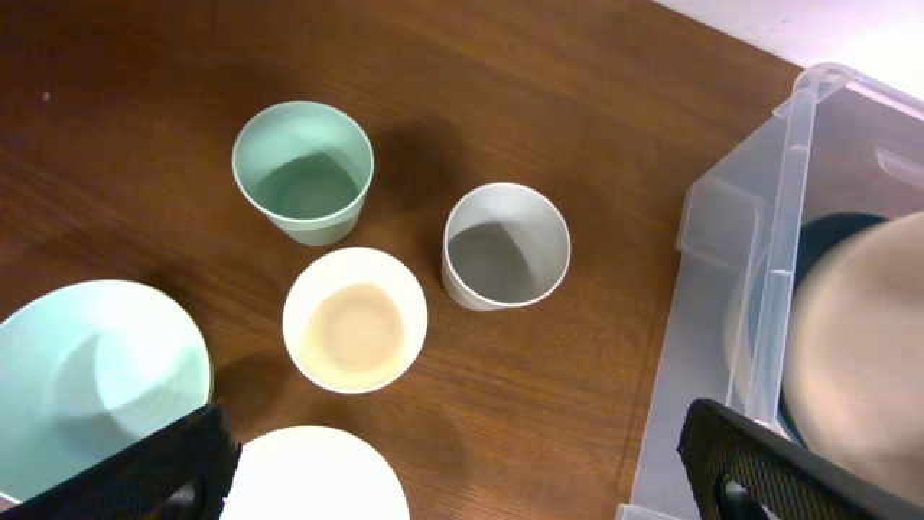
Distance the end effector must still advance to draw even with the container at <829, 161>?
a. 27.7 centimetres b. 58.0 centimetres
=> a.
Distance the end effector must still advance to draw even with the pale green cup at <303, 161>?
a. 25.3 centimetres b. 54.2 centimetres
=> a.
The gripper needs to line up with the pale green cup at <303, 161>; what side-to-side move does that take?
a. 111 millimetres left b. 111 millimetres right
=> a.
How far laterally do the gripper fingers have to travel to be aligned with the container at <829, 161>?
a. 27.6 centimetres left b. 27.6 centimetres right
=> b.
